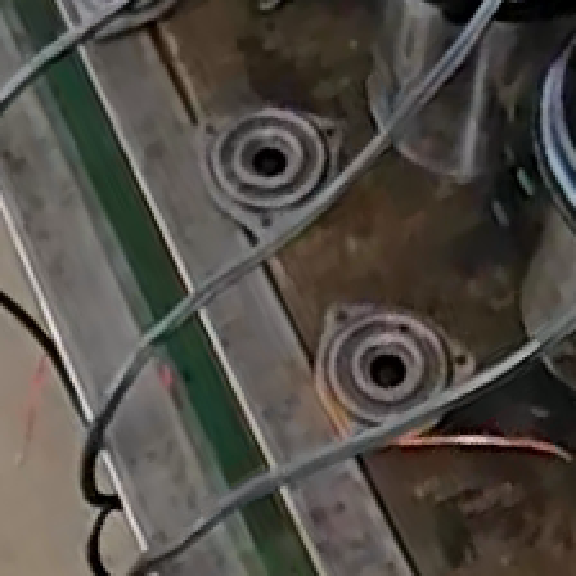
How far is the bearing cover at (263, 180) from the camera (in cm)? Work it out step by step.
Edges: (203, 166), (339, 166)
True span ≈ 6.5 cm
Apparent span = 339 - 203 = 136 px
Focal length ≈ 1460 px
Distance = focal length * true span / apparent span = 1460 * 6.5 / 136 = 69.8 cm
